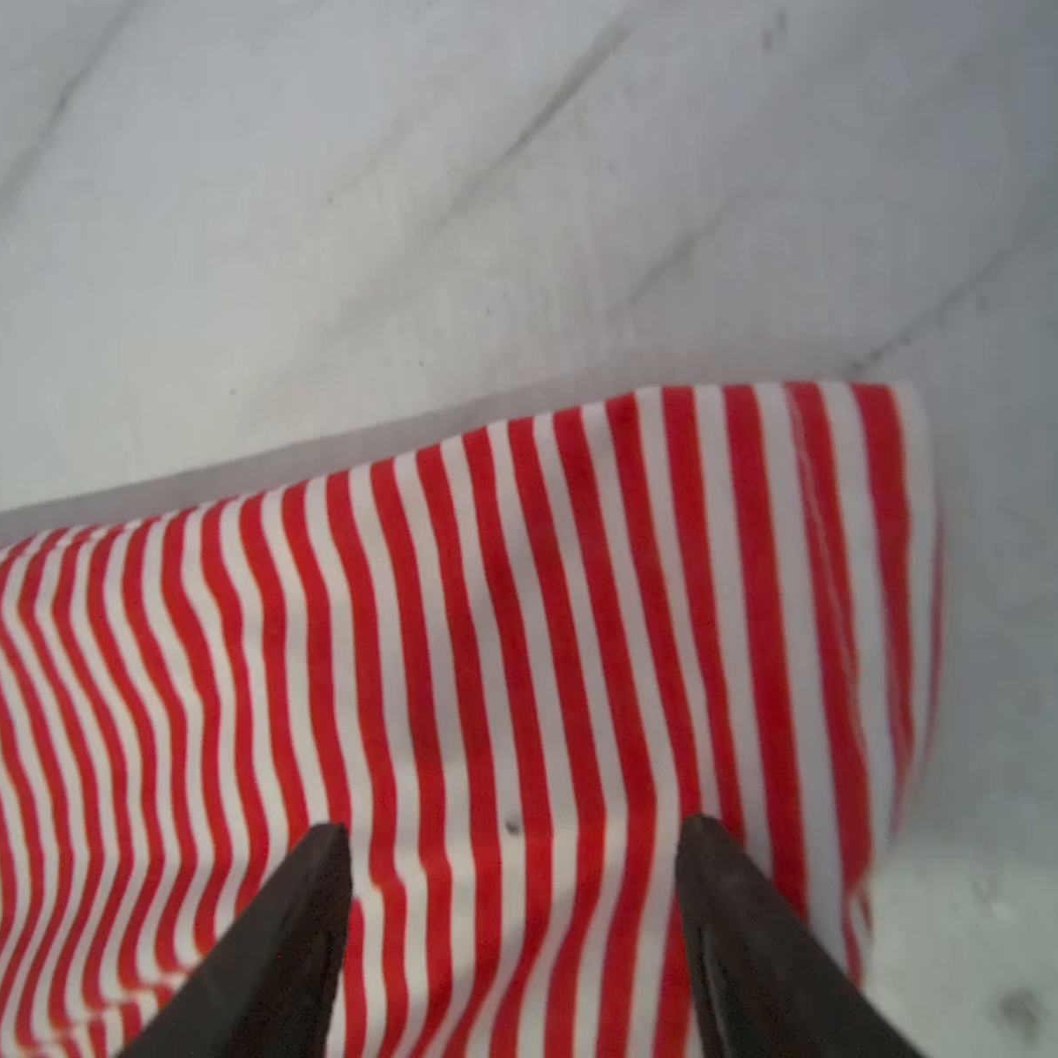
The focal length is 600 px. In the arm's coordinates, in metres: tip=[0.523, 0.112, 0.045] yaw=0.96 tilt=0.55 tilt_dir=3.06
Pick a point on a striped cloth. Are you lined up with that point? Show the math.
Striped cloth: at (591, 622)
Going straight down, the gripper lands at: (526, 804)
Error right in the picture: about 0.012 m
Error up in the picture: about 0.032 m
Picture right, in the arm's axes = (cos(yaw), sin(yaw)) = (cos(0.96), sin(0.96)) = (0.574, 0.819)
Picture up, in the arm's axes = (-sin(yaw), cos(yaw)) = (-0.819, 0.574)
Move = error right * picture right + error up * picture up = 0.012 * (0.574, 0.819) + 0.032 * (-0.819, 0.574) = (-0.019, 0.028) m
Target = tip + move = (0.523, 0.112) + (-0.019, 0.028) = (0.504, 0.140) m
Length of the move = sqrt((-0.019)^2 + 0.028^2) = 0.034 m
Lined up (within 0.02 m)? 0.034 >= 0.02, so no
